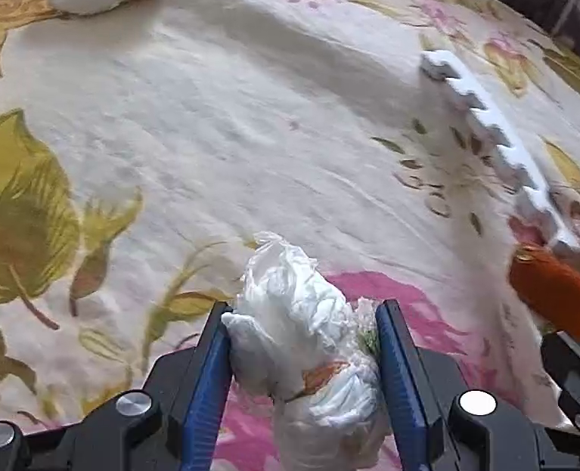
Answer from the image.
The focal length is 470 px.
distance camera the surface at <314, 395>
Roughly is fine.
About 104 mm.
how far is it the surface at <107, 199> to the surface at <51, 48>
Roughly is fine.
About 119 mm.
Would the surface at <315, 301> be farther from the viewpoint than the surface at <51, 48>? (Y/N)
N.
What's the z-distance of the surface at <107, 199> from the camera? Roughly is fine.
About 206 mm.
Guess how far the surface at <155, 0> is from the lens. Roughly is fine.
About 265 mm.
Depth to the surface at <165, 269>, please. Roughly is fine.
About 197 mm.
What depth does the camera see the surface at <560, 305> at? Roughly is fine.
About 174 mm.
